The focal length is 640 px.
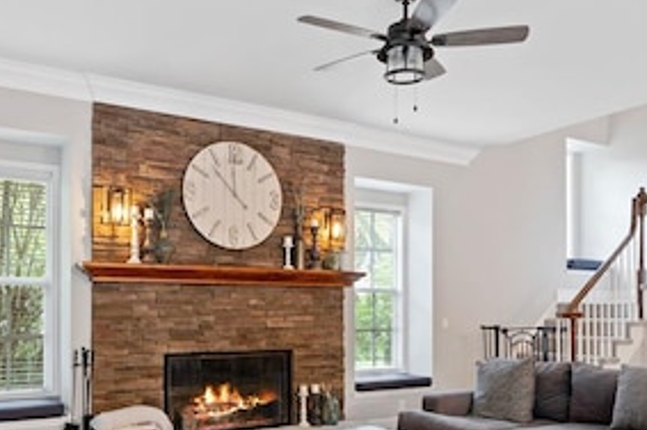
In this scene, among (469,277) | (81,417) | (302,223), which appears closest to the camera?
(81,417)

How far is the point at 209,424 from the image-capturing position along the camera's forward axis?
5.10 m

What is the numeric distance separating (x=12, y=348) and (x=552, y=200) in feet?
19.7

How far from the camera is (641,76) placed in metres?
4.83

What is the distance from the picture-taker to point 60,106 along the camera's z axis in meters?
4.80

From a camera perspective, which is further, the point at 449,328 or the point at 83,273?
the point at 449,328

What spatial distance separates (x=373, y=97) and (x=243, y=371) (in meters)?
2.51

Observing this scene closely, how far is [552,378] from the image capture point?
15.5 ft

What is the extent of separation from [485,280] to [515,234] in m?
0.70

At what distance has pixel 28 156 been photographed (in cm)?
491

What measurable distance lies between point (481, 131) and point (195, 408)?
145 inches

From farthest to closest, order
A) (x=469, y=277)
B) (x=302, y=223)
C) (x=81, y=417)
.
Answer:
(x=469, y=277)
(x=302, y=223)
(x=81, y=417)

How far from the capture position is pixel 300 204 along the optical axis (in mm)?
5840

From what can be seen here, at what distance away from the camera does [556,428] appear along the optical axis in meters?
4.13

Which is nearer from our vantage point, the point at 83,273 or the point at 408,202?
the point at 83,273

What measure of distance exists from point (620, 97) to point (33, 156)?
4.53 metres

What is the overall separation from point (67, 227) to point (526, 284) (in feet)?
16.6

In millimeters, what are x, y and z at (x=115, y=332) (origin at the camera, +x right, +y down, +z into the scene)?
(-1575, 897, 4713)

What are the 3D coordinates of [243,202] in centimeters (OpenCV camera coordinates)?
(-69, -8, 550)

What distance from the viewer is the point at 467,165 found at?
23.2 ft

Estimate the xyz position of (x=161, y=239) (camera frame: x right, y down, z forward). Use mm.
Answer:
(-1265, 204, 4962)

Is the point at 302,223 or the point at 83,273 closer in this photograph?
the point at 83,273

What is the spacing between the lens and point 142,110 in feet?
16.8
